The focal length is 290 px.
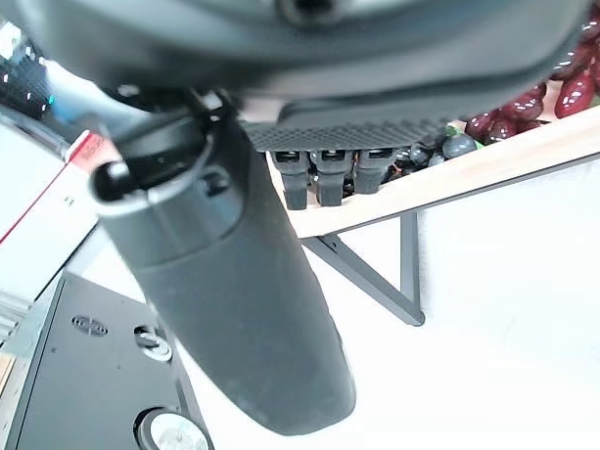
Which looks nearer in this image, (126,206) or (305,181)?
(126,206)

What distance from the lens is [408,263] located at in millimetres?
614

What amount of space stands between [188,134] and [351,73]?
0.093 ft

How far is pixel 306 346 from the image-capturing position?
75mm

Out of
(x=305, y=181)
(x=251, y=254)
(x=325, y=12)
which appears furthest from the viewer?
(x=305, y=181)

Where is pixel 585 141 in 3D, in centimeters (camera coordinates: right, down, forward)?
(14.9, -4.3, 15.5)

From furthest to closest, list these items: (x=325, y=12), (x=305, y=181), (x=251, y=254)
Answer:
1. (x=305, y=181)
2. (x=251, y=254)
3. (x=325, y=12)

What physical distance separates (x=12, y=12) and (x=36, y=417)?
0.755 metres

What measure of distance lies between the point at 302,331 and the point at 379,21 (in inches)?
2.50

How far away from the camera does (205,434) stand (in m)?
0.732

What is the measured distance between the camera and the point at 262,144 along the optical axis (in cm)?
8.7

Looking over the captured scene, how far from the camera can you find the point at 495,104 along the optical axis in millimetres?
53

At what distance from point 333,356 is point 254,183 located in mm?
55

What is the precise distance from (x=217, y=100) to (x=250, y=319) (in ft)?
0.146

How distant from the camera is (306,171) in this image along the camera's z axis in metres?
0.141

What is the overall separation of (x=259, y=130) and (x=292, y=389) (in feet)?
0.222

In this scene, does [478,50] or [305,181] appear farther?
[305,181]

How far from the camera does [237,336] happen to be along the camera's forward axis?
0.217 feet

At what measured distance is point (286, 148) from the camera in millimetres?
90

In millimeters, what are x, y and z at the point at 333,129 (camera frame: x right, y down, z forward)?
(8, -23, 74)

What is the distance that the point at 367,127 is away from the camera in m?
0.068

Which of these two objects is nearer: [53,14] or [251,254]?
[53,14]

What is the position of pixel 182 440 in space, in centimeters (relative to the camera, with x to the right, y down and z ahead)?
(-27.2, 50.1, 67.2)
